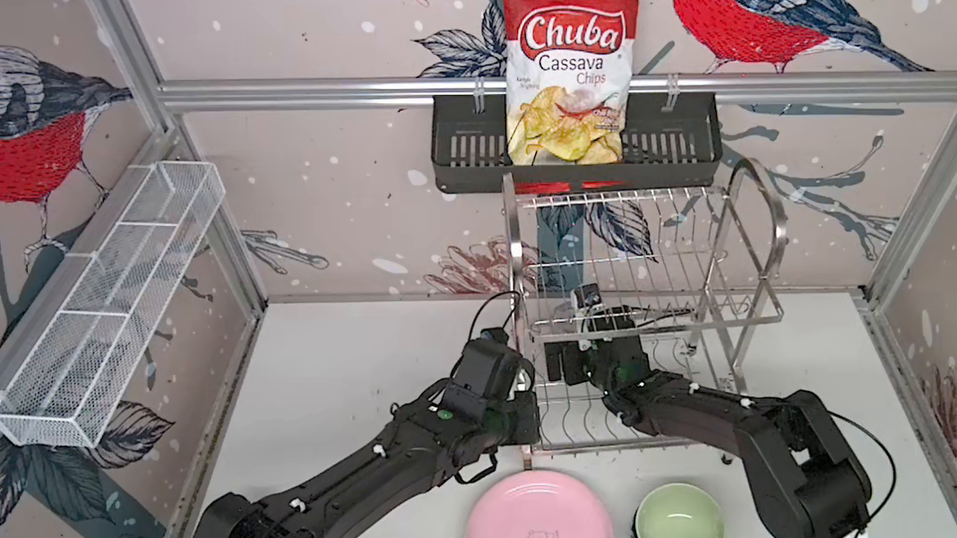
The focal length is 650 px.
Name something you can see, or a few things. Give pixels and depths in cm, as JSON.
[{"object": "pink plate", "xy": [535, 533], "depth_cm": 90.8}]
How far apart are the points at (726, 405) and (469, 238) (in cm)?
64.9
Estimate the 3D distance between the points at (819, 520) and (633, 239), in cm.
70.8
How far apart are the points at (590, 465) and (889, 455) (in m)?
0.506
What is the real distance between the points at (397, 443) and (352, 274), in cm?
72.5
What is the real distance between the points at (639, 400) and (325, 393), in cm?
56.9
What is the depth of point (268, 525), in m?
0.480
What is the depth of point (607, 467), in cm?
100.4
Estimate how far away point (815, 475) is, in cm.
61.5
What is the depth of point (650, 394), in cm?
79.1
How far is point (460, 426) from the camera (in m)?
0.649
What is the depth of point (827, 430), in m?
0.628
